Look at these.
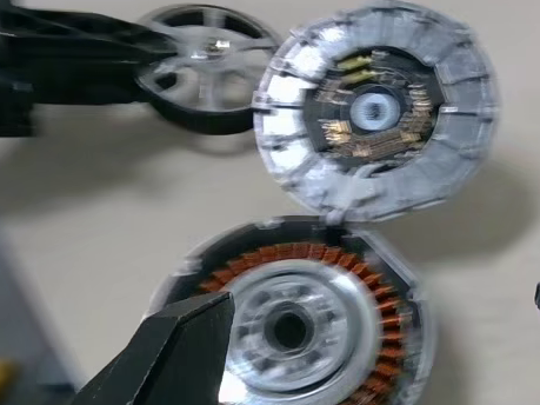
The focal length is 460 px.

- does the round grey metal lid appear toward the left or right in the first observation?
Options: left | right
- right
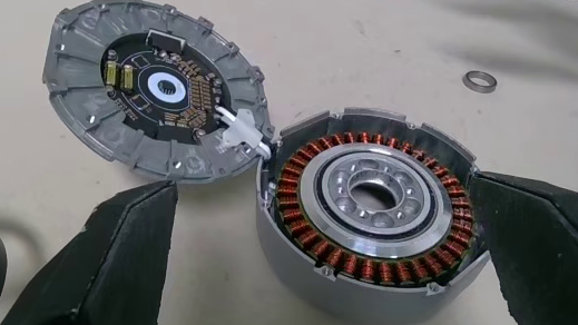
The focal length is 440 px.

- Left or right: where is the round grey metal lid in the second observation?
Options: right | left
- left
